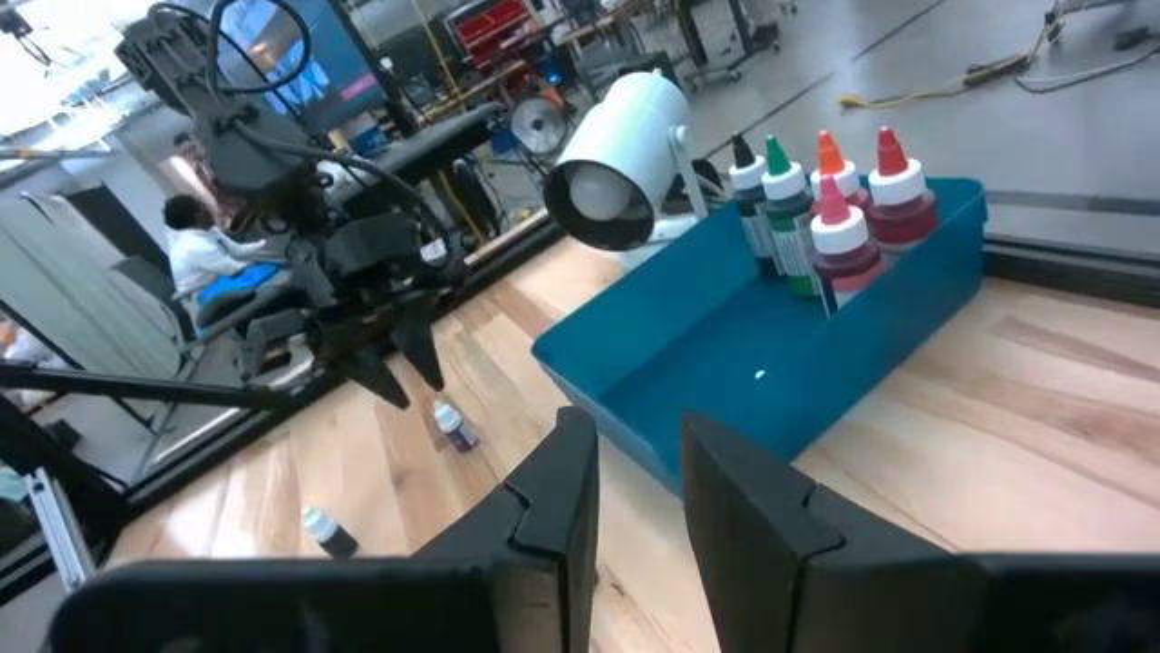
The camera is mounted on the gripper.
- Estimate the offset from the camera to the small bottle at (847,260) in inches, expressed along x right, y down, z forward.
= (5.6, -1.5, 12.4)
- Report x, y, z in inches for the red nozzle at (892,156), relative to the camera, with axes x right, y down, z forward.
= (6.7, -3.8, 12.7)
